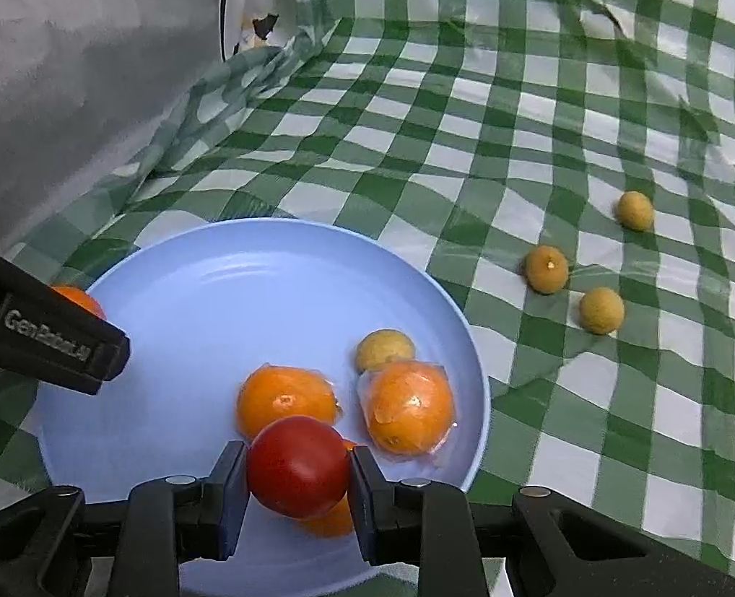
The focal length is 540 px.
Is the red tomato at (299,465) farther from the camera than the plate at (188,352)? Nope
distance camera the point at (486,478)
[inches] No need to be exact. ~9 inches
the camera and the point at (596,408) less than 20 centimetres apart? Nope
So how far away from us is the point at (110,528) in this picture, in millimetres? ~81 millimetres
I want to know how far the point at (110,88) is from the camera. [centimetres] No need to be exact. ~35 centimetres
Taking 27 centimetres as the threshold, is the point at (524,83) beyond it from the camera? Yep
